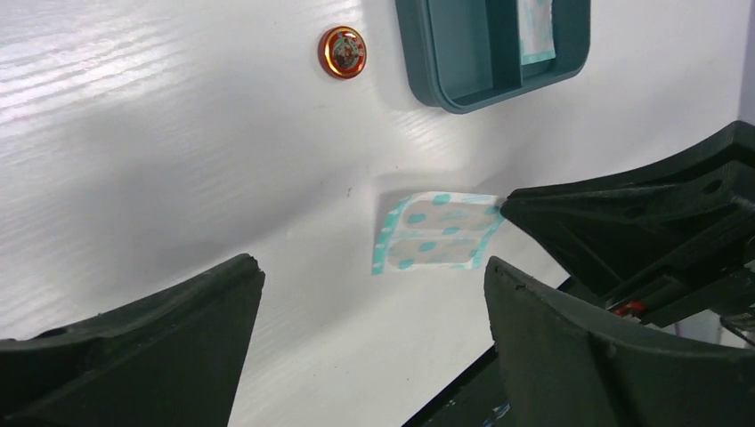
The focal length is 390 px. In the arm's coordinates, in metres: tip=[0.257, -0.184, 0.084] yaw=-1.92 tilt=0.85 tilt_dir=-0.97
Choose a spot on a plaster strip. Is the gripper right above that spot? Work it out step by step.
Plaster strip: at (436, 242)
Where the gripper would land: (297, 220)
Gap right in the picture ≈ 0.101 m
Gap up in the picture ≈ -0.030 m
Picture right, in the arm's axes = (cos(yaw), sin(yaw)) = (cos(-1.92), sin(-1.92)) = (-0.342, -0.940)
Picture up, in the arm's axes = (-sin(yaw), cos(yaw)) = (0.940, -0.342)
Move = gap right × picture right + gap up × picture up = 0.101 × (-0.342, -0.940) + (-0.030) × (0.940, -0.342) = (-0.063, -0.085) m
Target = tip + move = (0.257, -0.184) + (-0.063, -0.085) = (0.194, -0.269) m
Length of the move = √((-0.063)² + (-0.085)²) = 0.106 m
Lined up (within 0.02 m)? 0.106 ≥ 0.02, so no
